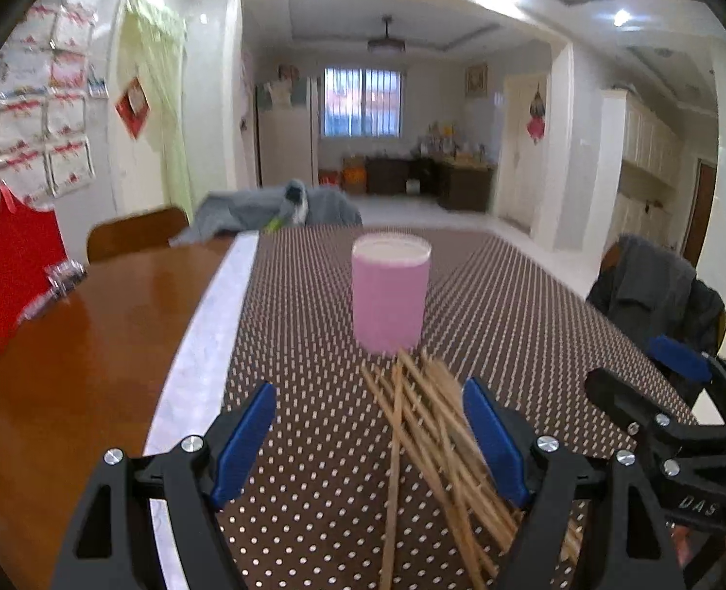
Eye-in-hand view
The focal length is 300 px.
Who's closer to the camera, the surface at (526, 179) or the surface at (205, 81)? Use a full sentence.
From the camera's viewpoint, the closer of the surface at (526, 179) and the surface at (205, 81) is the surface at (205, 81).
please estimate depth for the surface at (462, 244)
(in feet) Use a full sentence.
The camera sees the surface at (462, 244) at a depth of 2.1 feet.
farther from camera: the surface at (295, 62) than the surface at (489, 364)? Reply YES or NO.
YES
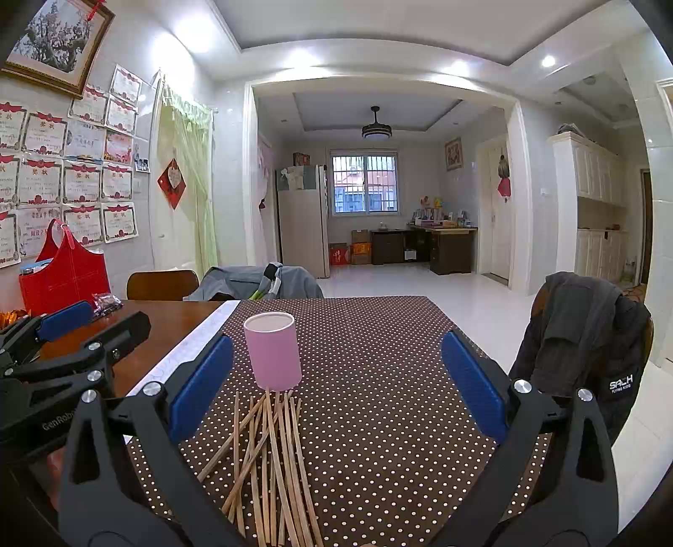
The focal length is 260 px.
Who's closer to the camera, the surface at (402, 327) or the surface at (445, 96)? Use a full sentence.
From the camera's viewpoint, the closer of the surface at (402, 327) and the surface at (445, 96) is the surface at (402, 327).
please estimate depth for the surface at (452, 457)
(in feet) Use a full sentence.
The camera sees the surface at (452, 457) at a depth of 0.7 feet.
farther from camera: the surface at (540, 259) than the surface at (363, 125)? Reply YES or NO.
NO
